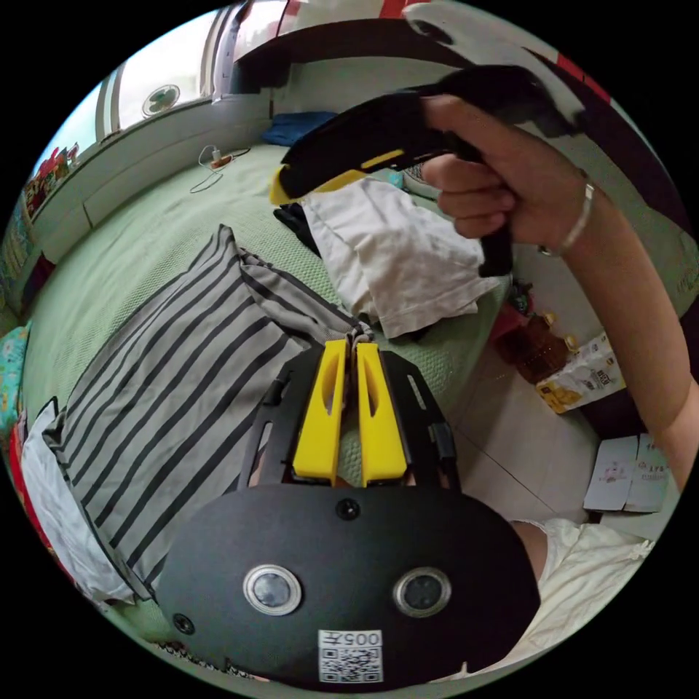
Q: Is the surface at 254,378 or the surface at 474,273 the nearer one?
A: surface at 254,378
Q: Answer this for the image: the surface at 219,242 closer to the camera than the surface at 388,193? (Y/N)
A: Y
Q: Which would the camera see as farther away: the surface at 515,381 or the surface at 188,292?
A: surface at 515,381
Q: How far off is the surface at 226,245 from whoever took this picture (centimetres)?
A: 30.4
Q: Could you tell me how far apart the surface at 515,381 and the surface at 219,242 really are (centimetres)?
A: 164.1
